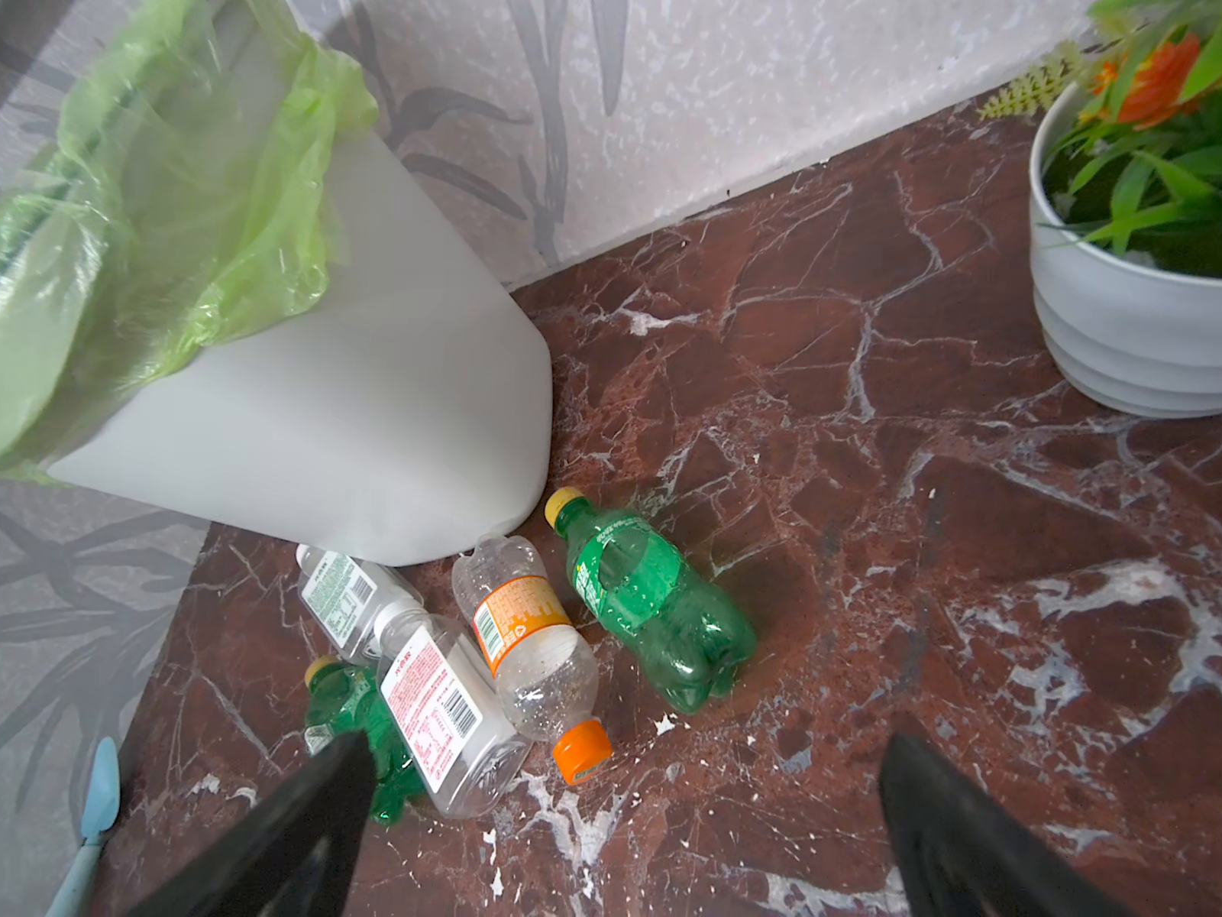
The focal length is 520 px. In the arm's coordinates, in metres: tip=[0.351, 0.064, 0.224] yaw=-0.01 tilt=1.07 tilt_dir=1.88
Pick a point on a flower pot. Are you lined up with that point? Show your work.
Flower pot: pixel (1170, 345)
Spot straight below the gripper: (832, 768)
Offset right in the picture ~ 0.160 m
Offset up in the picture ~ 0.125 m
Picture right, in the arm's axes = (cos(yaw), sin(yaw)) = (cos(-0.01), sin(-0.01)) = (1.000, -0.010)
Picture up, in the arm's axes = (-sin(yaw), cos(yaw)) = (0.010, 1.000)
Move = offset right * picture right + offset up * picture up = 0.160 * (1.000, -0.010) + 0.125 * (0.010, 1.000) = (0.161, 0.123) m
New position = tip + move = (0.351, 0.064) + (0.161, 0.123) = (0.512, 0.187) m
Distance to move = sqrt(0.161**2 + 0.123**2) = 0.203 m
Lined up (within 0.02 m)? 0.203 >= 0.02, so no
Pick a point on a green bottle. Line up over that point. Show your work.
Green bottle: pixel (345, 704)
Spot straight below the gripper: (832, 768)
Offset right in the picture ~ -0.347 m
Offset up in the picture ~ 0.047 m
Picture right, in the arm's axes = (cos(yaw), sin(yaw)) = (cos(-0.01), sin(-0.01)) = (1.000, -0.010)
Picture up, in the arm's axes = (-sin(yaw), cos(yaw)) = (0.010, 1.000)
Move = offset right * picture right + offset up * picture up = -0.347 * (1.000, -0.010) + 0.047 * (0.010, 1.000) = (-0.347, 0.050) m
New position = tip + move = (0.351, 0.064) + (-0.347, 0.050) = (0.004, 0.114) m
Distance to move = sqrt((-0.347)**2 + 0.050**2) = 0.351 m
Lined up to begin with (within 0.02 m)? 0.351 >= 0.02, so no
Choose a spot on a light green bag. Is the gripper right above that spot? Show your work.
Light green bag: pixel (152, 246)
Spot straight below the gripper: (832, 768)
Offset right in the picture ~ -0.151 m
Offset up in the picture ~ 0.154 m
Picture right, in the arm's axes = (cos(yaw), sin(yaw)) = (cos(-0.01), sin(-0.01)) = (1.000, -0.010)
Picture up, in the arm's axes = (-sin(yaw), cos(yaw)) = (0.010, 1.000)
Move = offset right * picture right + offset up * picture up = -0.151 * (1.000, -0.010) + 0.154 * (0.010, 1.000) = (-0.149, 0.156) m
New position = tip + move = (0.351, 0.064) + (-0.149, 0.156) = (0.202, 0.220) m
Distance to move = sqrt((-0.149)**2 + 0.156**2) = 0.216 m
Lined up (within 0.02 m)? 0.216 >= 0.02, so no
